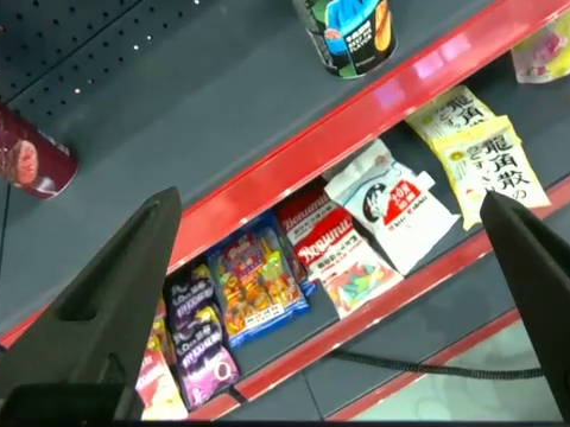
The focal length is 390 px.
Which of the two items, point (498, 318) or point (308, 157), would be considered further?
point (498, 318)

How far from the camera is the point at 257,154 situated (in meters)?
0.33

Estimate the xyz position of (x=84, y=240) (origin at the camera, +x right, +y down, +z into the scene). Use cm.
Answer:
(-19.1, 2.6, 38.5)

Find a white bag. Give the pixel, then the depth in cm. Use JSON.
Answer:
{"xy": [394, 214], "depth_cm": 67.2}

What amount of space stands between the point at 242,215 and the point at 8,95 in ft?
1.27

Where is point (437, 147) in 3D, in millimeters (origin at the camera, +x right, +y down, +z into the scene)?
(284, -122, 716)

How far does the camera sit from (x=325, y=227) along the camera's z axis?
2.344 ft

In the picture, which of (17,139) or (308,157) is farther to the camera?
(17,139)

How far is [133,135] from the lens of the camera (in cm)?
44.0

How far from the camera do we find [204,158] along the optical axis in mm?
359

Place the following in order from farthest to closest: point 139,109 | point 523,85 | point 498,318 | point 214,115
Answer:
point 498,318 > point 523,85 > point 139,109 > point 214,115

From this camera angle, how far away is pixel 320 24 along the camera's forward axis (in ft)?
0.96

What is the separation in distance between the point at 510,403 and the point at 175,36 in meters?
1.05

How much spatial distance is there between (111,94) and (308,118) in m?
0.32

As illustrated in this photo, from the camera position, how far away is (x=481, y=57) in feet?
1.05

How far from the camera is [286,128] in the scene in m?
0.33

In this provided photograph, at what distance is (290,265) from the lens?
0.73m

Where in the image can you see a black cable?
(436, 368)

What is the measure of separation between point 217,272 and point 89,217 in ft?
1.32
